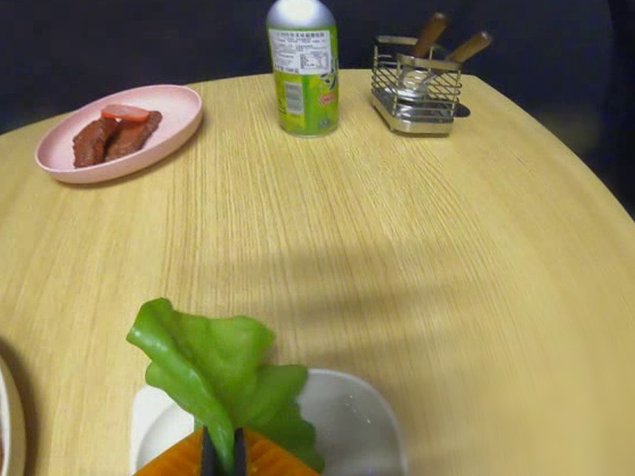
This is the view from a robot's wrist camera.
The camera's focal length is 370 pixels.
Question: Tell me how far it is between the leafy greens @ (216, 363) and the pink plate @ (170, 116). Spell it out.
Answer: Fifteen inches

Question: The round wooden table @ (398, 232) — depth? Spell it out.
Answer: Eleven inches

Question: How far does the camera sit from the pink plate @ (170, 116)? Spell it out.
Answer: Sixteen inches

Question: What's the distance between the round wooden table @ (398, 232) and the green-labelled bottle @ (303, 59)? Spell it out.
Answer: Seven inches

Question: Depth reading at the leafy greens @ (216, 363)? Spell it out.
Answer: Six inches

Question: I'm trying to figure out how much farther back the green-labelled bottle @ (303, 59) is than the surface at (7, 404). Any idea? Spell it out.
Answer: Six inches

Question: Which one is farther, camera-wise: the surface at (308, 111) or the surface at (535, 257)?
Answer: The surface at (308, 111)

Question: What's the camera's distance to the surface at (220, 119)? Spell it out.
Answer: Sixteen inches

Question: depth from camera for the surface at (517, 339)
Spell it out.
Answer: Eight inches

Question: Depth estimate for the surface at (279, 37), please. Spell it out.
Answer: Eleven inches

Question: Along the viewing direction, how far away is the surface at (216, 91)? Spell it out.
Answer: Eighteen inches

